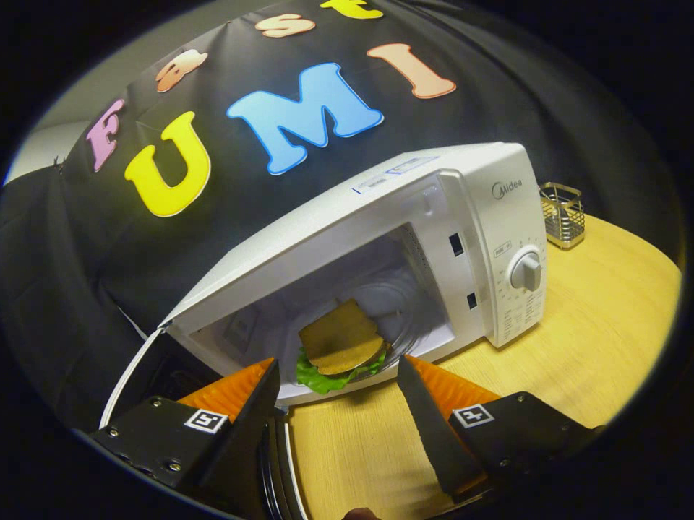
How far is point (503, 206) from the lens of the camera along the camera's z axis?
0.438 ft

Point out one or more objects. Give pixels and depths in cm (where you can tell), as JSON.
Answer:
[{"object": "wooden table", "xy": [592, 340]}, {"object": "small metal wire basket", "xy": [561, 214]}, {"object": "glass turntable", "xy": [400, 307]}, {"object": "round dial", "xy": [525, 271], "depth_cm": 15.7}, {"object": "white microwave", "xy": [447, 217], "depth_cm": 15.9}]

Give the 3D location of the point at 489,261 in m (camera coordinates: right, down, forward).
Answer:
(0.110, 0.000, 0.161)

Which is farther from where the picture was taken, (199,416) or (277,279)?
(277,279)

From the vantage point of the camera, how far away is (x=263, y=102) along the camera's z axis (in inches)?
18.36

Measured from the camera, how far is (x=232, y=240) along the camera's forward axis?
60.5 cm

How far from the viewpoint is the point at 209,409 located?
0.071 metres

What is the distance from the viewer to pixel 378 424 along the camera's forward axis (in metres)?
0.213

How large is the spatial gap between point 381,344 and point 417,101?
675 mm

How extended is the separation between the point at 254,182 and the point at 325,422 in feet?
2.020

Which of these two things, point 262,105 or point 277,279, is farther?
point 262,105

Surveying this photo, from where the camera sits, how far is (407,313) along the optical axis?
12.32 inches

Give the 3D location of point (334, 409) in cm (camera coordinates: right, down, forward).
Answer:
(-1.5, 23.3, 26.0)

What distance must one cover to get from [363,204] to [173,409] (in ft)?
0.556

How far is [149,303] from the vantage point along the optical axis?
623mm

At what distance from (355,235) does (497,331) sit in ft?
0.634

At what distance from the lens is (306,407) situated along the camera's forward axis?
0.281 metres

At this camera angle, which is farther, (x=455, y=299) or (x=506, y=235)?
(x=455, y=299)
